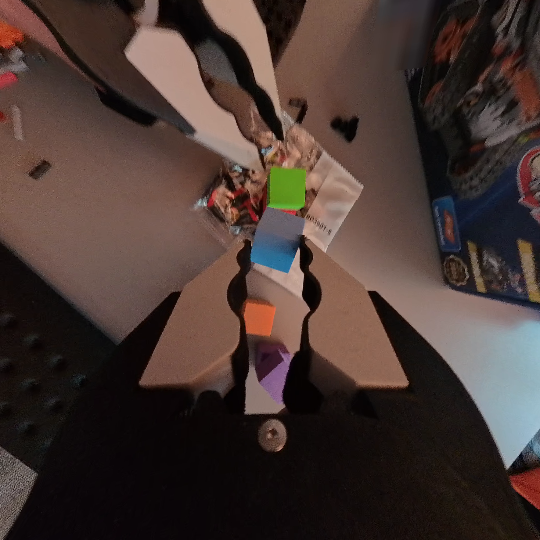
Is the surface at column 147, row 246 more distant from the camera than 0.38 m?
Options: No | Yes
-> No
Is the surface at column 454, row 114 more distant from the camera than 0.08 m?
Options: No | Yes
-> Yes
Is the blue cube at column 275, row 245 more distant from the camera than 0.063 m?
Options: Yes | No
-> Yes
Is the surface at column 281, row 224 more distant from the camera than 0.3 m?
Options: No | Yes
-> No
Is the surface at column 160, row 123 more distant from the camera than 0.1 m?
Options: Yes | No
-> Yes
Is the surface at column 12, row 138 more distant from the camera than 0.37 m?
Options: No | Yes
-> No
